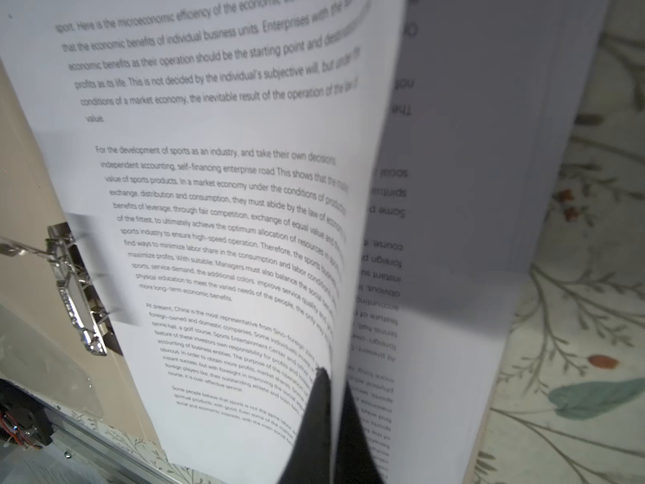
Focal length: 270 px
Q1. Checking: how far is the top sheet at column 210, row 210 from the spot at pixel column 551, row 452?
A1. 178 mm.

Q2. Not the pixel distance, the real one: how far is the spot at pixel column 373, row 334 from the spot at pixel column 207, row 303?
A2. 90 mm.

Q3. In this photo, does the top sheet at column 210, row 210 lie less than 200 mm from the point the shot was taken from?
A3. Yep.

Q4. Depth estimate for the spot at pixel column 513, row 291, please.
A4. 94 mm.

Q5. What is the depth value of the spot at pixel column 642, row 402?
A5. 93 mm.

Q6. Which is closer: the spot at pixel column 207, row 303, the spot at pixel column 416, row 36?
A6. The spot at pixel column 416, row 36.

Q7. Check if the spot at pixel column 533, row 237 is closer to camera than the spot at pixel column 551, row 452.
A7. Yep.

